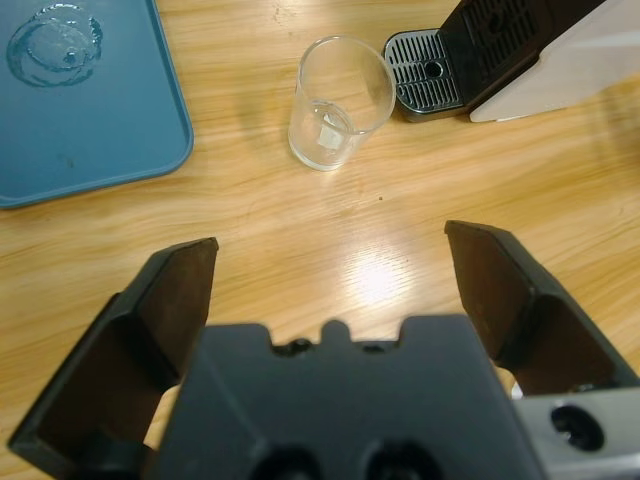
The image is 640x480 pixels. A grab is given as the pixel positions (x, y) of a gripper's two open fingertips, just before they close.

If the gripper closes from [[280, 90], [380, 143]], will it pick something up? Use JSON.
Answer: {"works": true}

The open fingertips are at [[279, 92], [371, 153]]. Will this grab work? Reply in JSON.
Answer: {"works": true}

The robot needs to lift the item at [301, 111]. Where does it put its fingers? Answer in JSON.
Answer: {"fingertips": [[289, 71], [385, 134]]}

